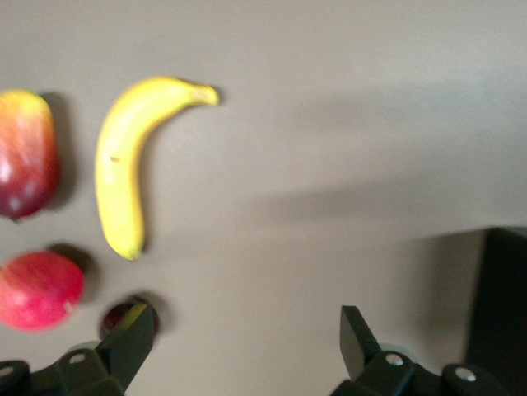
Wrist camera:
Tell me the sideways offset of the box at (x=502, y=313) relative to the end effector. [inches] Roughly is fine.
10 inches to the right
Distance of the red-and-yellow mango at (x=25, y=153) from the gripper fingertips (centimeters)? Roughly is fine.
about 26 centimeters
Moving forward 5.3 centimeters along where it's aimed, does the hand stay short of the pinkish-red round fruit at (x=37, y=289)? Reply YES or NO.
YES
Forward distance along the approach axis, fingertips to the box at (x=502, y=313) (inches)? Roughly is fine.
about 6 inches
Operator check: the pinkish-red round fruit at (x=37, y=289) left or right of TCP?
left
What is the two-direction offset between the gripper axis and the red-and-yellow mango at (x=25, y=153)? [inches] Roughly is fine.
8 inches to the left / 4 inches up
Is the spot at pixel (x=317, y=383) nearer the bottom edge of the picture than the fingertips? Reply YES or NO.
YES
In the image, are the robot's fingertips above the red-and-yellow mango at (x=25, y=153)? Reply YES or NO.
NO
